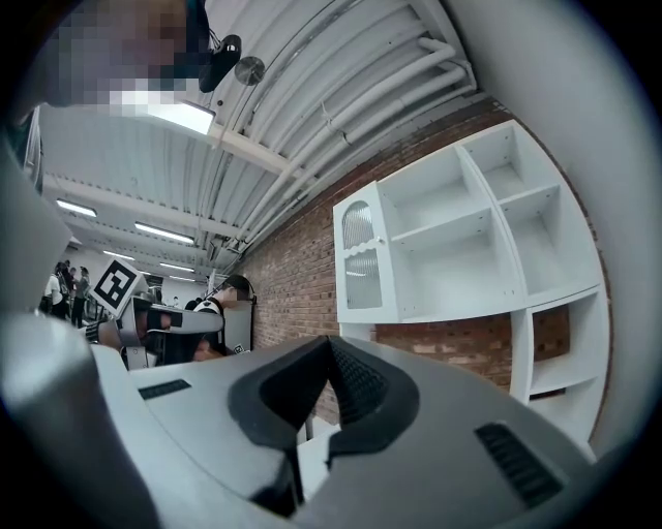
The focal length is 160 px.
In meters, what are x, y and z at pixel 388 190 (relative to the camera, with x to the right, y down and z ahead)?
(0.287, -0.354, 0.729)

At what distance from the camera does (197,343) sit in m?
0.17

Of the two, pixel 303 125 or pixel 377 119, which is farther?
pixel 303 125

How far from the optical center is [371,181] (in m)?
1.12

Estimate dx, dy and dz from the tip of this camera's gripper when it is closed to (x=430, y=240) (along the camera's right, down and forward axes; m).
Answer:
(0.420, -0.137, 0.479)

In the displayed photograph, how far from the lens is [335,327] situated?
1089mm

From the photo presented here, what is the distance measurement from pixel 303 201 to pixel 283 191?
0.27 metres

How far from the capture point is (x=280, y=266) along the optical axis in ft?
6.20

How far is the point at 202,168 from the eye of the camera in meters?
1.45

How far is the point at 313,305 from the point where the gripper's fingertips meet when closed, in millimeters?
1253

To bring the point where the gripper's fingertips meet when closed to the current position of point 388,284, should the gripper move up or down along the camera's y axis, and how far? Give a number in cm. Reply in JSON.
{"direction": "down", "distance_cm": 3.8}

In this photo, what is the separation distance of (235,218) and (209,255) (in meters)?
1.71

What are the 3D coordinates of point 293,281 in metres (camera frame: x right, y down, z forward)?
(-0.408, 0.226, 1.612)

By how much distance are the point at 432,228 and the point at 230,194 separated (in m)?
2.52

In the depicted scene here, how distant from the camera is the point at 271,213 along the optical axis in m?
1.82

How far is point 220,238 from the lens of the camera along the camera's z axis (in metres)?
3.07

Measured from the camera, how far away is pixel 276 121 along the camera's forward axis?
1119 mm

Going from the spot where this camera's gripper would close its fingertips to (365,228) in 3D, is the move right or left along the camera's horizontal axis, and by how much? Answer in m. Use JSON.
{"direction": "right", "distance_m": 0.160}

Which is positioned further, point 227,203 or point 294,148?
point 227,203

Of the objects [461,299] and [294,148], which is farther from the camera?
[294,148]

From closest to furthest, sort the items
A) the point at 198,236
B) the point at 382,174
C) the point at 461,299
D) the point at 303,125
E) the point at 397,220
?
1. the point at 461,299
2. the point at 397,220
3. the point at 382,174
4. the point at 303,125
5. the point at 198,236

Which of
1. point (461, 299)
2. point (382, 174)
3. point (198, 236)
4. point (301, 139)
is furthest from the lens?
point (198, 236)

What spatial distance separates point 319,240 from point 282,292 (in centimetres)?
76.6

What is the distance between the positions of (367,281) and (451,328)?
47.6cm

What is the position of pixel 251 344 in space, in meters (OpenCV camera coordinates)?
(-1.251, 1.324, 2.114)

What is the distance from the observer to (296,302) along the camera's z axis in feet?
4.92

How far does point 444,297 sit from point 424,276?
133 millimetres
